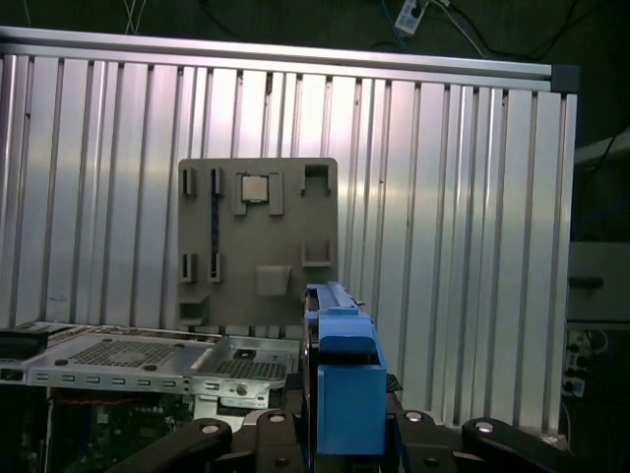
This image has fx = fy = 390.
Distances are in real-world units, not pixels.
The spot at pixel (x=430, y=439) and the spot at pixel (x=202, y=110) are 19.9 inches apart.
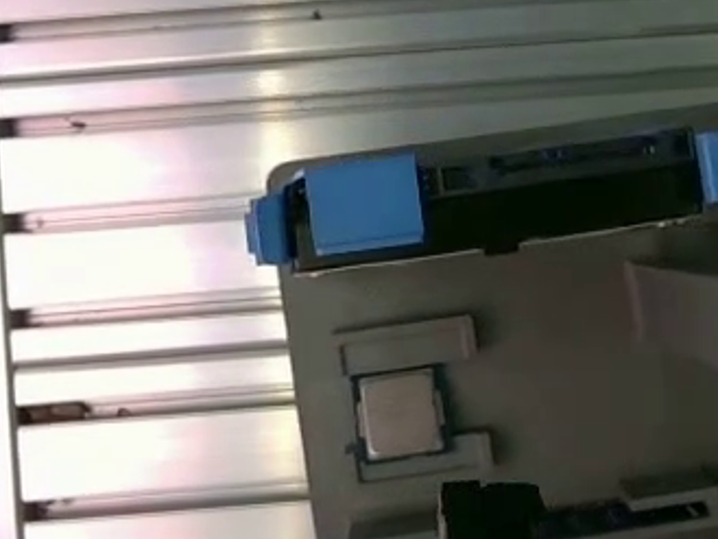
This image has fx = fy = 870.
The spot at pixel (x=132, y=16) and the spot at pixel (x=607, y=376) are 9.8 inches apart.
